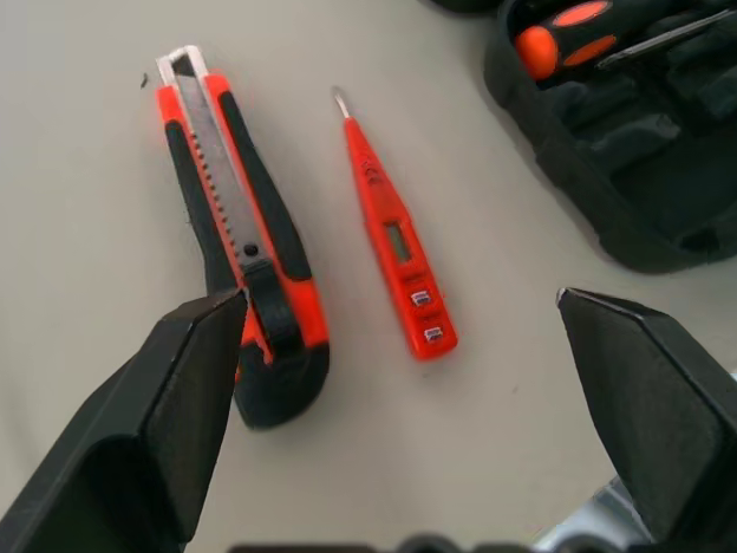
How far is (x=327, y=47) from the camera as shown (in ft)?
0.707

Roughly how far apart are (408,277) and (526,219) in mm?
62

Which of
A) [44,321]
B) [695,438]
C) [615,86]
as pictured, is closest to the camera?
[695,438]

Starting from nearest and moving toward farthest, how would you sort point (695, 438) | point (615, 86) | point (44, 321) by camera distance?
point (695, 438) < point (44, 321) < point (615, 86)

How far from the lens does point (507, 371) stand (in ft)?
0.592

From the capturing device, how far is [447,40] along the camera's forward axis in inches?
8.81

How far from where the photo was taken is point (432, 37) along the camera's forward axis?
0.733 ft

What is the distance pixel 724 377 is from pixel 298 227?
150 mm

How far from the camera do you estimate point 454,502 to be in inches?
6.48

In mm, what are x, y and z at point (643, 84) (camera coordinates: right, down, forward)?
(126, -88, 213)

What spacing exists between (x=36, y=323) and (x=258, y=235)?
0.085 m

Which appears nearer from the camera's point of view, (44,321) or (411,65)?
(44,321)

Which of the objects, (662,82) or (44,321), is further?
(662,82)

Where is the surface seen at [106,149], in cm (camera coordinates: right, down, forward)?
(-10.6, -5.1, 18.7)

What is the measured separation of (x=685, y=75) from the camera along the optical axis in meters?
0.219

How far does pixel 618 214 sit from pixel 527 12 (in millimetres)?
101

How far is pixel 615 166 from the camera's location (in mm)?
186

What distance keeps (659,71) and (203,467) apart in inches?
9.87

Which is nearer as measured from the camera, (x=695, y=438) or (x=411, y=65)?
(x=695, y=438)

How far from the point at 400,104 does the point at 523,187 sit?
0.066m

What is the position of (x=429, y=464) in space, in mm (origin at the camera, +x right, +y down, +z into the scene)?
(22, 68, 167)

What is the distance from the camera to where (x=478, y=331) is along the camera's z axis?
184mm

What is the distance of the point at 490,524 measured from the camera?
164 mm
